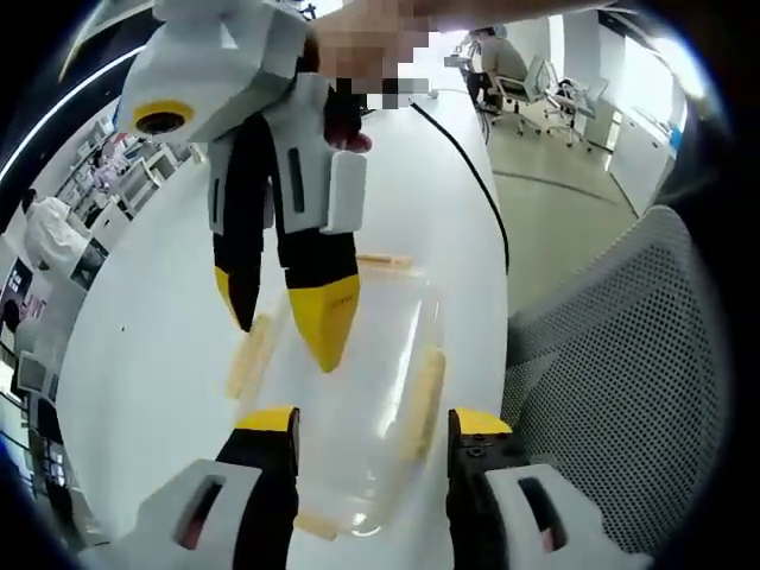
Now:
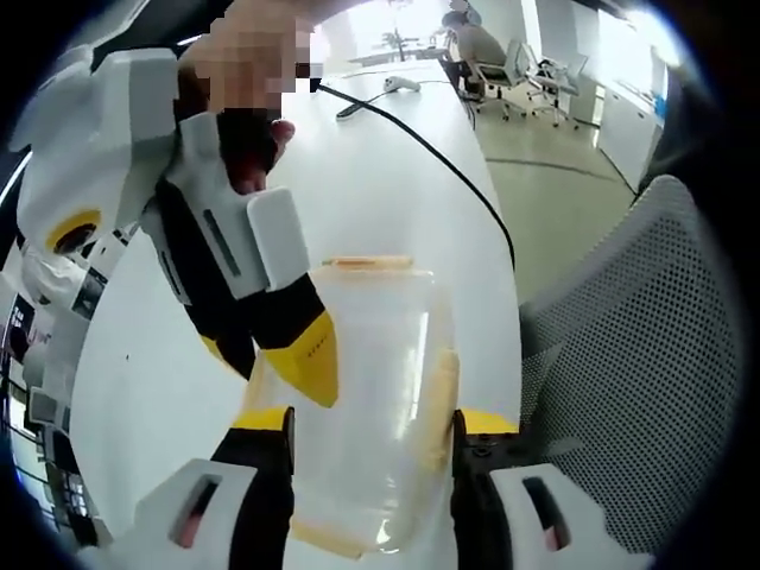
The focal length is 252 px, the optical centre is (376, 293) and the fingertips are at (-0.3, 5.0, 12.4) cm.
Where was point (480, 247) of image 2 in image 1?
[482, 257]
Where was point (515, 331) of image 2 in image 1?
[502, 340]
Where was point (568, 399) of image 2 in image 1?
[549, 408]
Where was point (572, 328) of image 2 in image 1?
[557, 342]
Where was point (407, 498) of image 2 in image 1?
[385, 487]
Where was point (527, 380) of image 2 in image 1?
[510, 388]
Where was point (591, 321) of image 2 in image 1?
[576, 336]
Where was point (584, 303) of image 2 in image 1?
[571, 319]
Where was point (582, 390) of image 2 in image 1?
[563, 400]
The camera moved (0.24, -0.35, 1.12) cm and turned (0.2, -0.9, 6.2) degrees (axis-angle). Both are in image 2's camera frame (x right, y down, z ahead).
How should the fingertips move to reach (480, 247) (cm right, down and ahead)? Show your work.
Match in image 1: (482, 257)
Lens distortion: small
With the camera's turn undone = (482, 257) rotated by (-0.2, 0.9, -6.2) degrees = (482, 246)
Parallax in x = 482 − 480 = 2 px, too small to triangulate
Depth ≈ 23.8 cm
Right of the camera ≈ 10.6 cm
Down from the camera ≈ -4.7 cm
From the fingertips = (right, down, depth) − fingertips = (10.6, -4.7, 23.8) − (-0.3, 5.0, 12.4) = (10.9, -9.7, 11.4) cm
Would closing now pinch that exact spot? no
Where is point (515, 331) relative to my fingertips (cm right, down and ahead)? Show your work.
Match in image 1: (502, 340)
Lens distortion: too large to triangulate
Depth ≈ 18.9 cm
Right of the camera ≈ 11.9 cm
Down from the camera ≈ 3.3 cm
From the fingertips = (right, down, depth) − fingertips = (11.9, 3.3, 18.9) − (-0.3, 5.0, 12.4) = (12.2, -1.7, 6.5) cm
Would closing now pinch that exact spot? no
